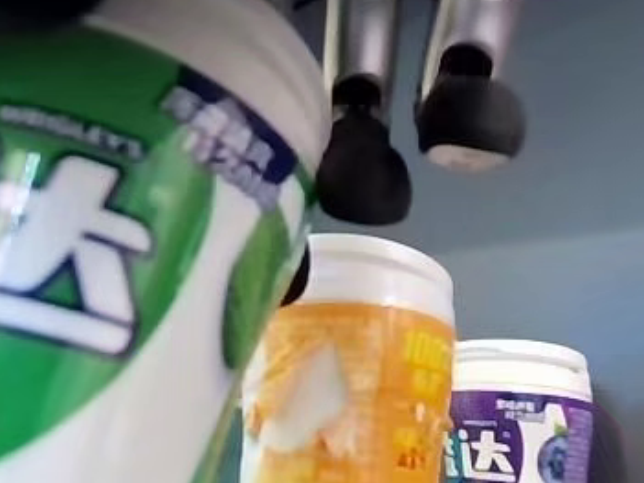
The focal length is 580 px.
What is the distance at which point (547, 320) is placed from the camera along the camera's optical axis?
0.287m

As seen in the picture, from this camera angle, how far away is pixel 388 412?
0.460 feet

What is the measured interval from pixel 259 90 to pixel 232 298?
24mm

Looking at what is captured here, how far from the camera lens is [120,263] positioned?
57 mm

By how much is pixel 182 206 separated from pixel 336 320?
87 millimetres

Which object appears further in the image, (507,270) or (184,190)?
(507,270)

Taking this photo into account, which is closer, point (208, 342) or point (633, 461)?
point (208, 342)

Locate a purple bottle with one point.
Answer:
(514,478)

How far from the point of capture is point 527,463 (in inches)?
8.57

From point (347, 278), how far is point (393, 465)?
4.5cm

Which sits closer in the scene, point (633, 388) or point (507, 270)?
point (633, 388)

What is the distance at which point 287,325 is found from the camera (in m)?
0.146

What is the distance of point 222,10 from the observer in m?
0.063

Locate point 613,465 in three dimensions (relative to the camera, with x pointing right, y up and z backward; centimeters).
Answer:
(12.2, -9.3, -25.0)

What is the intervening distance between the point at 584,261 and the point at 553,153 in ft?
0.212

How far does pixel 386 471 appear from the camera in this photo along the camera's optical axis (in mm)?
138

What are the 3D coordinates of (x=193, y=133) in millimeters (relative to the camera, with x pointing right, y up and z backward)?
(-14, 12, -61)

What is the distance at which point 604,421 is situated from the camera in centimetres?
25.7
